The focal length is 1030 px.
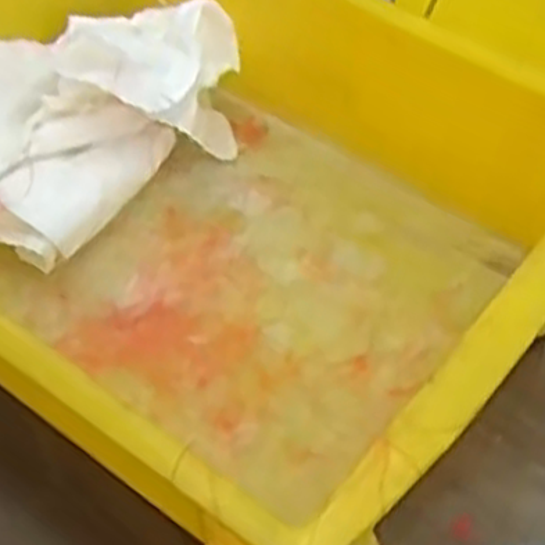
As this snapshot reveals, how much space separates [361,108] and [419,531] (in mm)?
158

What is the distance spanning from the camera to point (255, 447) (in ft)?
1.09

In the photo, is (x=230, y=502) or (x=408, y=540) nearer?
(x=230, y=502)

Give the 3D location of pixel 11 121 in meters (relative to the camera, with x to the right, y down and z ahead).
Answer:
(-0.102, -0.059, 0.399)

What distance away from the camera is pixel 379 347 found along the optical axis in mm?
356

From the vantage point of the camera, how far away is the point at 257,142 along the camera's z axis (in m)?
0.41

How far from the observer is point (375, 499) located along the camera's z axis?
0.816 ft

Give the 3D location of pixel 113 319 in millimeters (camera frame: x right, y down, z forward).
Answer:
(-56, 17, 357)

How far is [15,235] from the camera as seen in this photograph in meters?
0.36

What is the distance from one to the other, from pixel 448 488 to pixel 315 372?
5.8cm

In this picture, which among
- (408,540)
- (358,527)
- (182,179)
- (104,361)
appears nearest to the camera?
(358,527)

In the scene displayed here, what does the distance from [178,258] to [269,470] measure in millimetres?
89

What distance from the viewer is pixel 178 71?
1.225 ft

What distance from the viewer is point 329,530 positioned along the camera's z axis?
0.24 meters

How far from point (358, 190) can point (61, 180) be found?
0.11 meters

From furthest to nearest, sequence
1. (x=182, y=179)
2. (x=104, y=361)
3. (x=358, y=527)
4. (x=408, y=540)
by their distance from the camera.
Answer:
(x=182, y=179), (x=104, y=361), (x=408, y=540), (x=358, y=527)

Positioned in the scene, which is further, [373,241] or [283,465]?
[373,241]

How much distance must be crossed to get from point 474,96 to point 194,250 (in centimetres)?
11.1

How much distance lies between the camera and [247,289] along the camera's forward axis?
370 mm

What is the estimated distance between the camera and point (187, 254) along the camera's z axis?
37.6cm

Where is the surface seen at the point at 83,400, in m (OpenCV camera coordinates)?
(-0.050, 0.034, 0.269)

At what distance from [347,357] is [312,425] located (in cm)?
2.8

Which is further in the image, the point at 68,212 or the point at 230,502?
the point at 68,212
